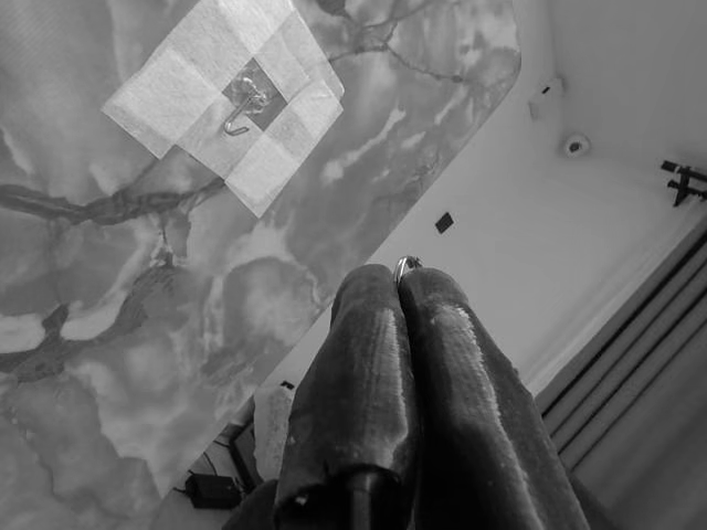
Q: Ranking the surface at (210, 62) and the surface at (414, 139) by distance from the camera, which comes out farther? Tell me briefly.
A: Looks like the surface at (414, 139).
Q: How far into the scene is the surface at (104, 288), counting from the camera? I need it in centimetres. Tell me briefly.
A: I'd estimate 23.1 cm.
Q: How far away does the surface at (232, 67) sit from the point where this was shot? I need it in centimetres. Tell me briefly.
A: It's about 21.8 cm away.
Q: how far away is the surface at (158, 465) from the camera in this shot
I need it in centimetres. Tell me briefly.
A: It's about 31.4 cm away.
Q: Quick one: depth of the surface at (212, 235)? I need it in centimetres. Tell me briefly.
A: The depth is 25.8 cm.
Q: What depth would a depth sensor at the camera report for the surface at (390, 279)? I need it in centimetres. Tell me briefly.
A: About 8.9 cm.
